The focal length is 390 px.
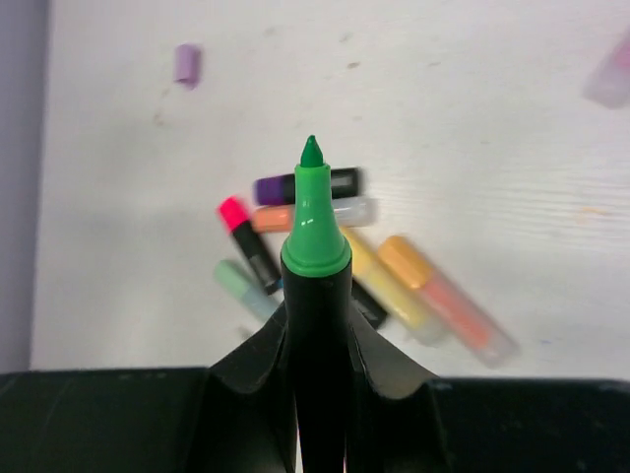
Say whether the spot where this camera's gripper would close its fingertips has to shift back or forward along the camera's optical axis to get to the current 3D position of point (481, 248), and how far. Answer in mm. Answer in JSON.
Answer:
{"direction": "forward", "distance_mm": 126}

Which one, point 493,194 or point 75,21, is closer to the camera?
point 493,194

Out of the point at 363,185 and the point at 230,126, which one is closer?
the point at 363,185

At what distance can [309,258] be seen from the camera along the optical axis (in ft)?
0.268

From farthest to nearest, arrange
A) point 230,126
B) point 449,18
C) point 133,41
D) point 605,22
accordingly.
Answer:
1. point 133,41
2. point 230,126
3. point 449,18
4. point 605,22

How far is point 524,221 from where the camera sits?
0.262 m

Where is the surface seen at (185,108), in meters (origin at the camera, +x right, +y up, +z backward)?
(-0.158, 0.154, -0.442)

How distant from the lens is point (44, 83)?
630 millimetres

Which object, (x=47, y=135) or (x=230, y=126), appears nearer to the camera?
(x=230, y=126)

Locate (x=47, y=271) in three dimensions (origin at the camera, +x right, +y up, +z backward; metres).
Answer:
(-0.439, -0.046, -0.611)

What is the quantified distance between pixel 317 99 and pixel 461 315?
0.222 meters

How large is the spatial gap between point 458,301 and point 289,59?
26.6cm

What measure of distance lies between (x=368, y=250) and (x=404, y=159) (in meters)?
0.078

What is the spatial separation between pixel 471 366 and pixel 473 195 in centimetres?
12.3

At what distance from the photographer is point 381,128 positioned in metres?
0.317

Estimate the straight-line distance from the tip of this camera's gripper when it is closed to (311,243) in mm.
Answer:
70

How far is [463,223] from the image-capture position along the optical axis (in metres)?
0.282

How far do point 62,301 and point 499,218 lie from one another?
0.617 metres

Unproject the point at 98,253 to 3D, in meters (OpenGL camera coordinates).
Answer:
(-0.310, -0.015, -0.532)

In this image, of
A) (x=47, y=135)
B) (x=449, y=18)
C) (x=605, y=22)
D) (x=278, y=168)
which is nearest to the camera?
(x=605, y=22)

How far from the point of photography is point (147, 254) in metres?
0.475

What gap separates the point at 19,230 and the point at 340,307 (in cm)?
76.1

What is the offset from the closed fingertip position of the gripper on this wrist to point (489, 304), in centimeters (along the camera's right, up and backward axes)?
(11.9, -2.6, -12.3)

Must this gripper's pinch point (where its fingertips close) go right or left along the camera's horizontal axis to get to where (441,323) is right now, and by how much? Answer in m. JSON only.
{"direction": "right", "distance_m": 0.087}

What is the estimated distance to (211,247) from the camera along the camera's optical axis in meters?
0.416

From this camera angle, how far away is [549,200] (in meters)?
0.254

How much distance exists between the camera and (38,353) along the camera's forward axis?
24.54 inches
